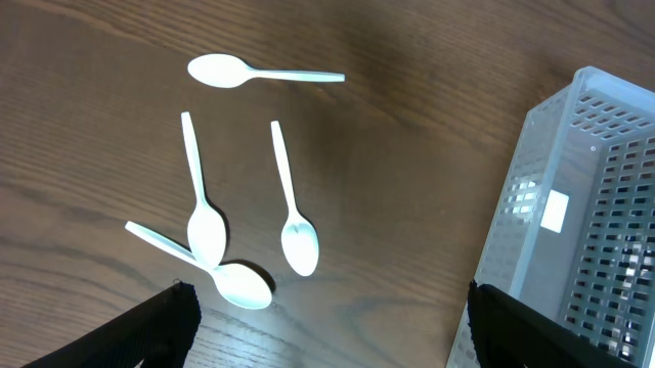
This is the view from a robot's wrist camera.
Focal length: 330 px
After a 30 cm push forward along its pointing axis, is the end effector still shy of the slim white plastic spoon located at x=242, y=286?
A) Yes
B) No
B
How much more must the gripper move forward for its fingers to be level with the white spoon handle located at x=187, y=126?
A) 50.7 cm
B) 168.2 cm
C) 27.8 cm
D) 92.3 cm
C
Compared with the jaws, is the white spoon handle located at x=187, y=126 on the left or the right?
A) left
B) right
A
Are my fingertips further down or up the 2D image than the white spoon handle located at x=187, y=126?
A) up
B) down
B
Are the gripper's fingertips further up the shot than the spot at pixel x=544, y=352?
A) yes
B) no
A
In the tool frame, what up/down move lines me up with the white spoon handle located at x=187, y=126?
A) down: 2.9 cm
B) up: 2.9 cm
A
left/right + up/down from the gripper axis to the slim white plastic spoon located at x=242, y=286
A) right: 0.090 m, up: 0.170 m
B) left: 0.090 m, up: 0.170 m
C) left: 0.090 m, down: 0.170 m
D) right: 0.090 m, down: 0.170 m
C
